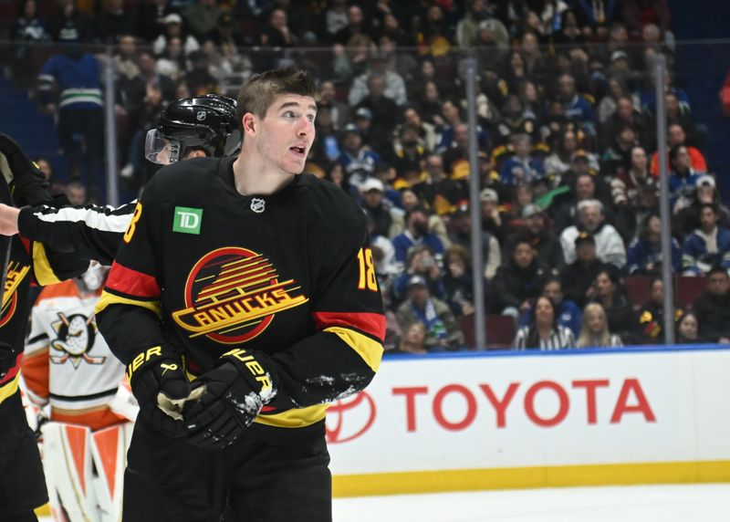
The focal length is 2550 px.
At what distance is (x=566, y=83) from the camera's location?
1373 centimetres

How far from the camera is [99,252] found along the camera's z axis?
596cm

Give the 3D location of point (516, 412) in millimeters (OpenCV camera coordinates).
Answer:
(770, 770, 12906)

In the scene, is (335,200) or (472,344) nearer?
(335,200)

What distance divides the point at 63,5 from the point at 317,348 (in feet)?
48.2

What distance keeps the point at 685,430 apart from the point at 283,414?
8312 millimetres

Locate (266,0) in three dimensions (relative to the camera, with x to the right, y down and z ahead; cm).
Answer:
(-81, -216, 2116)

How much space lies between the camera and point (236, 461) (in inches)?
195

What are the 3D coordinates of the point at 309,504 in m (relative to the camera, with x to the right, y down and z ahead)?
(-0.11, 0.47, 4.90)

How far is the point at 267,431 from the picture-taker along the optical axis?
497cm

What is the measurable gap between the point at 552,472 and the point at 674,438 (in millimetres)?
668

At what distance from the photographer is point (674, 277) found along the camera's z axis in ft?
43.6

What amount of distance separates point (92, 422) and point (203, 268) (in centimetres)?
434

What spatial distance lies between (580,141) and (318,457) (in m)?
8.78

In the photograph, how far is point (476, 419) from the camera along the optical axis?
12891mm

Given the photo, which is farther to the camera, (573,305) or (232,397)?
(573,305)

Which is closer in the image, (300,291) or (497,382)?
(300,291)

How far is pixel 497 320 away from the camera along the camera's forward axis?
13.3m

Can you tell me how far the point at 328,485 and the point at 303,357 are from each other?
345mm

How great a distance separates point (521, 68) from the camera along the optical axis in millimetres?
13719

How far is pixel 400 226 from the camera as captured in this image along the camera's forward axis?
13.4 m
